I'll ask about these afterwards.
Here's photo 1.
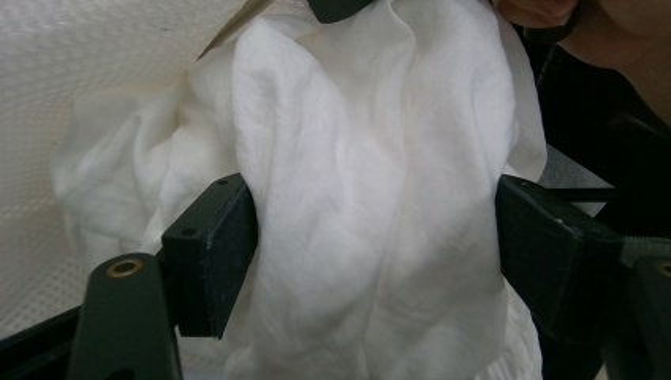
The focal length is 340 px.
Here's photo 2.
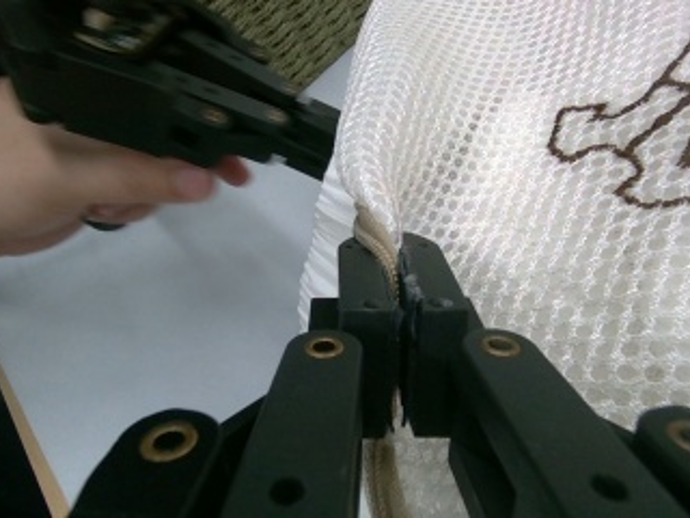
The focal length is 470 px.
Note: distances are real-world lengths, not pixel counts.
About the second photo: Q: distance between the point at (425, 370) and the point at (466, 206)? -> 9.4 cm.
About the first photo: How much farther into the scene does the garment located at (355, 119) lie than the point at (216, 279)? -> 2.3 cm.
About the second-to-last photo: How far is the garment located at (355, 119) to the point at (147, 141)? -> 6.4 cm.
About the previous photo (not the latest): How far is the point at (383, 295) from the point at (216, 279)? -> 4.1 cm.
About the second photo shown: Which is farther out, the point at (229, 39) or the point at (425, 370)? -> The point at (229, 39).
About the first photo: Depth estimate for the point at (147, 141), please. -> 10.5 cm.
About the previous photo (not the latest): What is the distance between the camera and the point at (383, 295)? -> 8.6 cm.
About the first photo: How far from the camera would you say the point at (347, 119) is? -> 9.2 cm.
